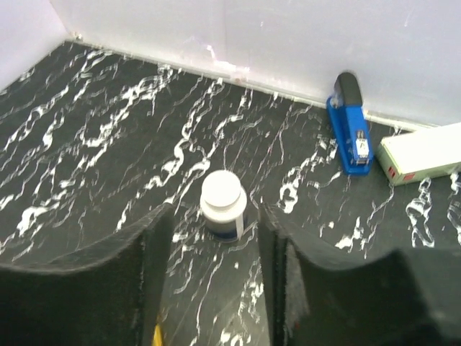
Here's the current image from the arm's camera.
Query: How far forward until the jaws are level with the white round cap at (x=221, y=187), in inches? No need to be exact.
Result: About 3 in.
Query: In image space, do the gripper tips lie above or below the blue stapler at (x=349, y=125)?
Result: Below.
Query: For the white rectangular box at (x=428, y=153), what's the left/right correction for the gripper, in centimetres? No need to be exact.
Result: Right: 26 cm.
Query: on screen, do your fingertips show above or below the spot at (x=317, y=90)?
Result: Below.
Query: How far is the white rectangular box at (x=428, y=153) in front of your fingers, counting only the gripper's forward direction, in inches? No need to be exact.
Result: About 6 in.
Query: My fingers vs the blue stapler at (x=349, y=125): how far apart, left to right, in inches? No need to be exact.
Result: Right: 7 in.
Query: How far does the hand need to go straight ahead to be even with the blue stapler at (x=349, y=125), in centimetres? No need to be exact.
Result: About 21 cm.
